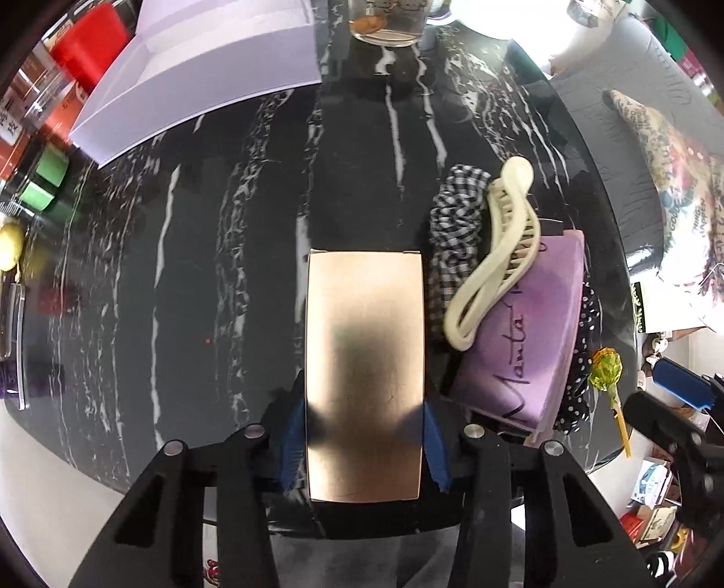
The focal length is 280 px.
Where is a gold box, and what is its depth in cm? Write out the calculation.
Location: (365, 305)
Edge pixels: (305, 376), (423, 377)
Size in pixels = √((423 − 305)² + (377 − 376)²) = 118 px
Real size ≈ 4.4 cm
Distance = focal length × real size / size in pixels = 280 × 4.4 / 118 = 10.4 cm
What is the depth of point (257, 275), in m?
0.141
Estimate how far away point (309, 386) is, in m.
0.097
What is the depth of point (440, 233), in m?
0.124
